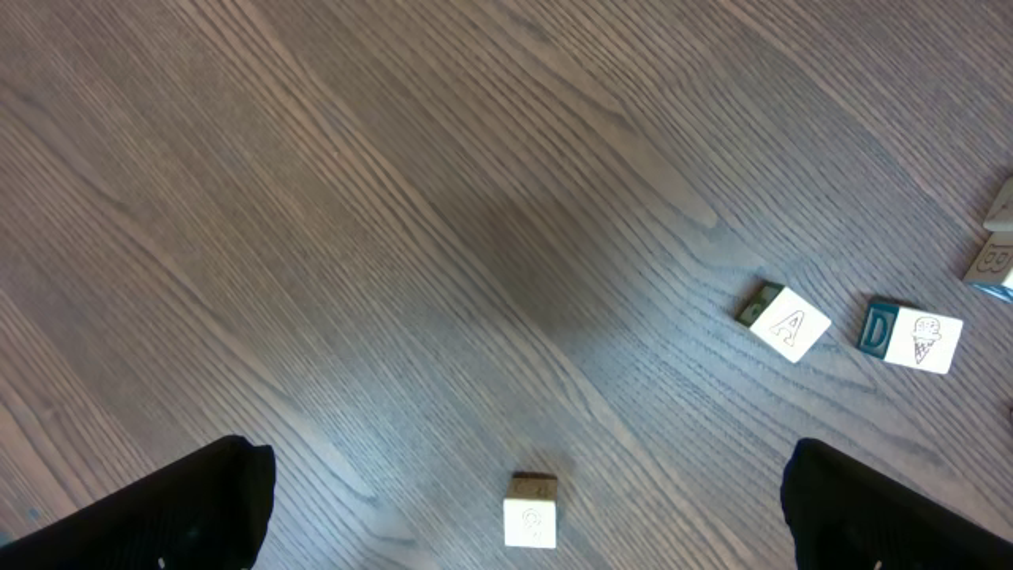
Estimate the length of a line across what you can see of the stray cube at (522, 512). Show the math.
Real span ≈ 3.0 cm
Edges: (504, 512), (554, 512)
Apparent span = 554 - 504 = 50 px
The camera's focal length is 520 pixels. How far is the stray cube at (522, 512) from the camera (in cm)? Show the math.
Depth = focal length × real span / apparent span = 520 × 3.0 / 50 = 31.2 cm
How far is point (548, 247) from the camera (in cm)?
31.4
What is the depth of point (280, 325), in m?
0.346
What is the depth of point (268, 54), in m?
0.330
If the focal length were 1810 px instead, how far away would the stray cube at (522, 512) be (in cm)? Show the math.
Depth = focal length × real span / apparent span = 1810 × 3.0 / 50 = 108.6 cm
